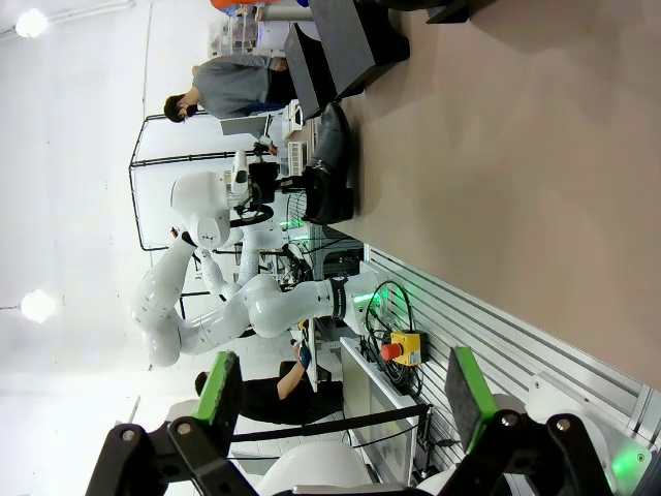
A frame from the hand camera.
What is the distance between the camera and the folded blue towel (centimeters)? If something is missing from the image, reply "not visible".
not visible
please estimate depth for the spot at pixel 319,283
I need it in centimeters.
110
Give the pixel coordinates of an e-stop button. If something is missing from the image, reply "not visible".
399,349
